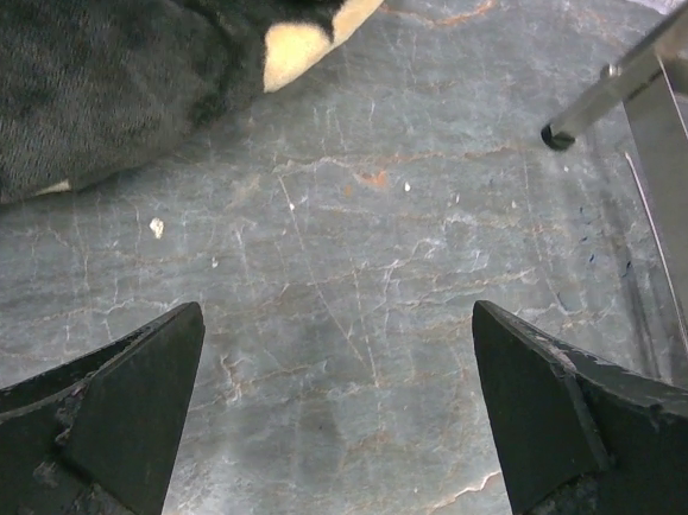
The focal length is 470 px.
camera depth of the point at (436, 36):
34.0cm
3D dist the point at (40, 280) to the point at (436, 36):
30.1cm
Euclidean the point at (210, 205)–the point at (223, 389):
9.6cm
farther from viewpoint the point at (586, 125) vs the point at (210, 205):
The point at (586, 125)
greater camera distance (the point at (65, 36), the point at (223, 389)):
The point at (223, 389)
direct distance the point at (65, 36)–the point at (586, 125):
29.8cm
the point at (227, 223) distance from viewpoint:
24.5cm
